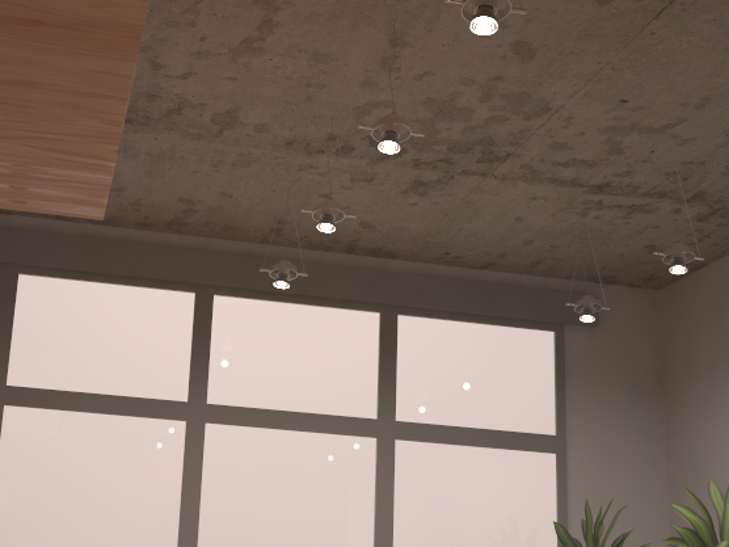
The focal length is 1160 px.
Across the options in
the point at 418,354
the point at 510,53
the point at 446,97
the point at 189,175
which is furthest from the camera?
the point at 418,354

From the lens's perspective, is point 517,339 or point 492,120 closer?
point 492,120

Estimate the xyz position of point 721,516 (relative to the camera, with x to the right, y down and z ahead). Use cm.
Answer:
(145, 99, 485)

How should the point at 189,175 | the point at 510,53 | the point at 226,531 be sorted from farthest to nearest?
the point at 226,531, the point at 189,175, the point at 510,53

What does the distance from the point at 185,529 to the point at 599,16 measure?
3205mm

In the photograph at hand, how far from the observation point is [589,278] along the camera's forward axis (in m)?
6.71

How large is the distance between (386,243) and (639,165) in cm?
152

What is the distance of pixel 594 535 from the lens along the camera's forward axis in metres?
5.74

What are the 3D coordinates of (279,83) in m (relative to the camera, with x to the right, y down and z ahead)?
(-0.33, -0.73, 4.47)

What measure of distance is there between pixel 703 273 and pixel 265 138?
9.07 ft

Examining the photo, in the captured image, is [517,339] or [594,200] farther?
[517,339]

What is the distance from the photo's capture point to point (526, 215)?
19.0ft

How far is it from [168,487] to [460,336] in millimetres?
1819

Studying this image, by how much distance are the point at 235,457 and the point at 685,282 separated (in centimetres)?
269

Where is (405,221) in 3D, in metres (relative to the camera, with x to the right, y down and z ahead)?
(0.20, -0.26, 5.88)

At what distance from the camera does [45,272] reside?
19.2ft

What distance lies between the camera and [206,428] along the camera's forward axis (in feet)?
19.3

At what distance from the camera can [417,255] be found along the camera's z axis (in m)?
6.38

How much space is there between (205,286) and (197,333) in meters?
0.26

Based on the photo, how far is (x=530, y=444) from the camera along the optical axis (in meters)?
6.36

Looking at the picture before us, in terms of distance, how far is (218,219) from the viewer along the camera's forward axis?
19.4ft

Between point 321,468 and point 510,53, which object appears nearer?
point 510,53

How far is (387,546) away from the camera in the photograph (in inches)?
235
